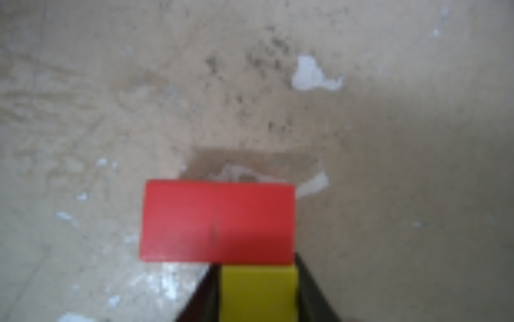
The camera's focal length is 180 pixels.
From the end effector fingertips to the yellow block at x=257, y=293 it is 2.5 cm.
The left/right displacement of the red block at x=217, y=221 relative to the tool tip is 1.4 cm to the left.
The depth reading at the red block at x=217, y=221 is 7.1 cm.
